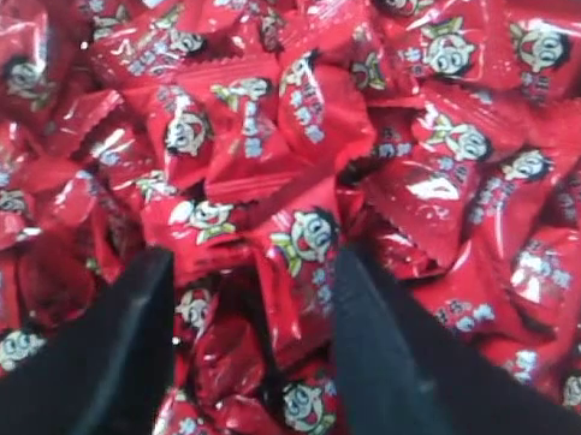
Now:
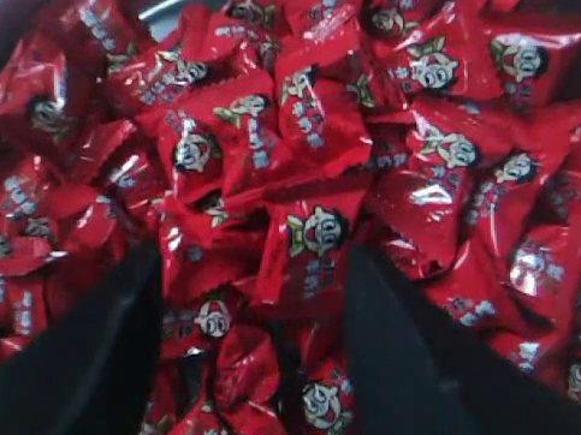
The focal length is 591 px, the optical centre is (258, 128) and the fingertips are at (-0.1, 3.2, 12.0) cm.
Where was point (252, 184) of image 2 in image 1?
[240, 173]
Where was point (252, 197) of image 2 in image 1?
[241, 187]
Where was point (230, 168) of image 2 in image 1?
[219, 154]
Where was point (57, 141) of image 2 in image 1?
[35, 108]
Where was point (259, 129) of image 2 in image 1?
[257, 114]
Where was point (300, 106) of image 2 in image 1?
[298, 95]
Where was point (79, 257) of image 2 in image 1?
[56, 237]
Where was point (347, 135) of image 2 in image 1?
[348, 126]
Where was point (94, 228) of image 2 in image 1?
[73, 206]
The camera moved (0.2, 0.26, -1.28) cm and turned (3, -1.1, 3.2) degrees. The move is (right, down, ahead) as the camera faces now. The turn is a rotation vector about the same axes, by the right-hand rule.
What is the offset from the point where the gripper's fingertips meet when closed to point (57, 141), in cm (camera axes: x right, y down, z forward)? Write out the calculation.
Match in image 1: (35, 108)
Lens distortion: small, but the point shifts too little to triangulate reliably
Depth ≈ 17.2 cm
Right of the camera = (x - centre x) * depth / focal length = (57 - 258) * 17.2 / 591 = -5.8 cm
Down from the camera = (y - centre y) * depth / focal length = (141 - 128) * 17.2 / 591 = 0.4 cm
Offset = (right, down, depth) - fingertips = (-5.8, 0.4, 17.2) - (-0.1, 3.2, 12.0) = (-5.7, -2.8, 5.2) cm
Between the fingers? no
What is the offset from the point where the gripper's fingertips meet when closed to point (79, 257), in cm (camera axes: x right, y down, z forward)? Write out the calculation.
Match in image 1: (56, 237)
Lens distortion: small
Corrected for the turn = (56, 237) rotated by (-3, 1.1, -3.2) degrees = (74, 279)
Parallax in y = 279 - 257 = 22 px
Pixels from centre = 279 - 128 = 151 px
Depth = (focal length * move down - pixels from centre * move ahead) / parallax = (591 * 0.26 - 151 * (-1.28)) / 22 = (153.66 - (-193.28)) / 22 = 346.94 / 22 = 15.8 cm
Right of the camera = (x - centre x) * depth / focal length = (79 - 258) * 15.8 / 591 = -4.8 cm
Down from the camera = (y - centre y) * depth / focal length = (257 - 128) * 15.8 / 591 = 3.4 cm
Offset = (right, down, depth) - fingertips = (-4.8, 3.4, 15.8) - (-0.1, 3.2, 12.0) = (-4.7, 0.2, 3.8) cm
Between the fingers? no
